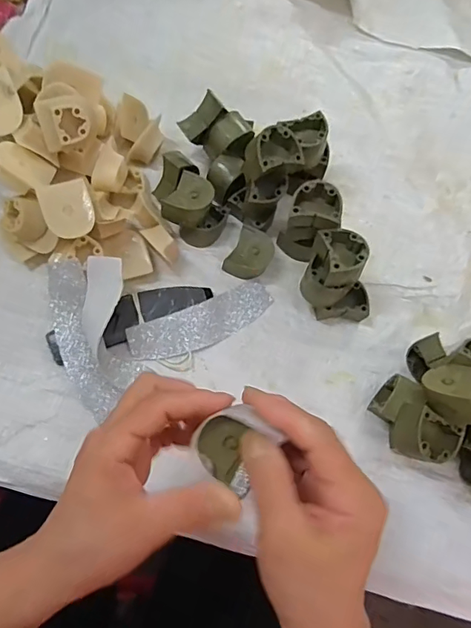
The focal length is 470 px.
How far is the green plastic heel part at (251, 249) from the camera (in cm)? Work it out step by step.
Edge pixels: (263, 232), (237, 278)
Real span ≈ 5.3 cm
Span in the image = √((263 − 237)² + (278 − 232)²) = 53 px
Distance from the camera = focal length × real span ÷ span in the image = 470 × 5.3 ÷ 53 = 47.0 cm
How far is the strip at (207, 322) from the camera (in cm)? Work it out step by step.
Edge pixels: (130, 353), (271, 296)
Real span ≈ 14.6 cm
Span in the image = √((271 − 130)² + (353 − 296)²) = 152 px
Distance from the camera = focal length × real span ÷ span in the image = 470 × 14.6 ÷ 152 = 45.1 cm
